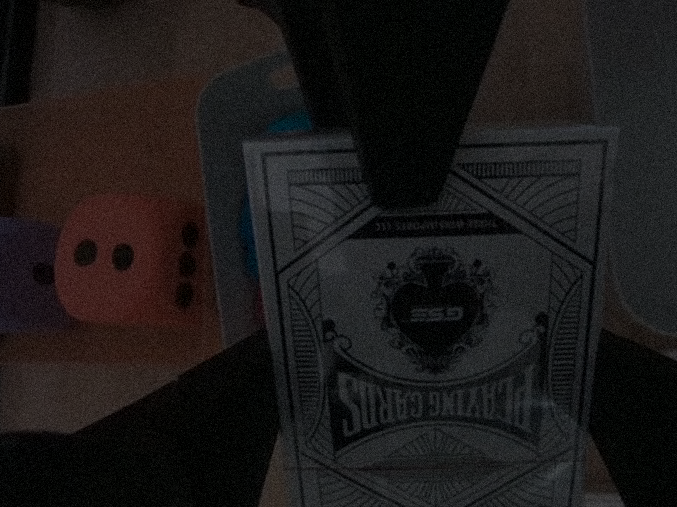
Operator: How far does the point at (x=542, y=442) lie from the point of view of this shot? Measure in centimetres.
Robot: 9.0 centimetres.
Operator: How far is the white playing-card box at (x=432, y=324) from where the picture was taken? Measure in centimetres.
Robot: 8.6 centimetres.
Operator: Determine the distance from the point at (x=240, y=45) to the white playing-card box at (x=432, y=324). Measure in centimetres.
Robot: 35.6 centimetres.
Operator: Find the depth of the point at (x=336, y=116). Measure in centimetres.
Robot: 11.6 centimetres.
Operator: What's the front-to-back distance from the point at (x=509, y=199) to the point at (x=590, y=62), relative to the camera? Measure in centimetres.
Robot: 12.7 centimetres.
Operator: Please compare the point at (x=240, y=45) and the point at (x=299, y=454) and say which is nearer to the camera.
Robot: The point at (x=299, y=454).
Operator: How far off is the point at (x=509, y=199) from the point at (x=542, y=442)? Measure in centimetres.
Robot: 5.2 centimetres.
